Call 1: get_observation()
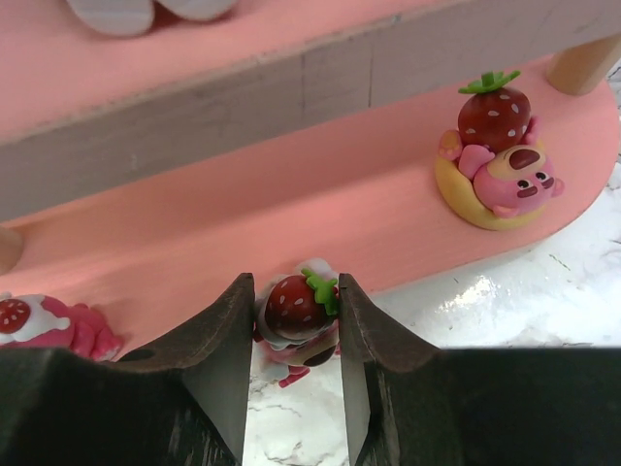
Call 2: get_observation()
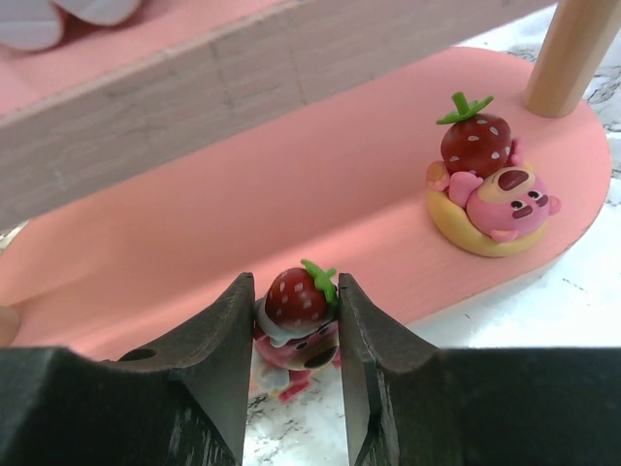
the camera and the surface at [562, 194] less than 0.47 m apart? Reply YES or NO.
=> YES
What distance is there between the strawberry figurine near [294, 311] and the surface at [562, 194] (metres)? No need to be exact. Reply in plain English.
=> About 0.16 m apart.
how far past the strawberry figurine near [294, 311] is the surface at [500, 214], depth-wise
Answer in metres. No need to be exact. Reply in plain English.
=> Estimated 0.04 m.
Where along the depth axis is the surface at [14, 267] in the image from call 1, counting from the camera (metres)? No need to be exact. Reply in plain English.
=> It's roughly 0.22 m from the lens.
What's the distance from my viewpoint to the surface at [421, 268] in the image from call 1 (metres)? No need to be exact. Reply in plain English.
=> 0.20 m from the camera.
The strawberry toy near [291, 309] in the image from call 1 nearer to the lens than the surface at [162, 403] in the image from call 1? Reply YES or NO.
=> NO
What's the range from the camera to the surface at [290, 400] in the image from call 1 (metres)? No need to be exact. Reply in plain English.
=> Depth: 0.21 m.
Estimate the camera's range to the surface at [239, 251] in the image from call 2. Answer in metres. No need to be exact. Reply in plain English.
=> Roughly 0.22 m from the viewpoint.
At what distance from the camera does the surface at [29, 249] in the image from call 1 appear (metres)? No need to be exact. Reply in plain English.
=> 0.23 m.
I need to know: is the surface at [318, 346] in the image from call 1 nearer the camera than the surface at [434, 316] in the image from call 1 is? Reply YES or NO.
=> YES
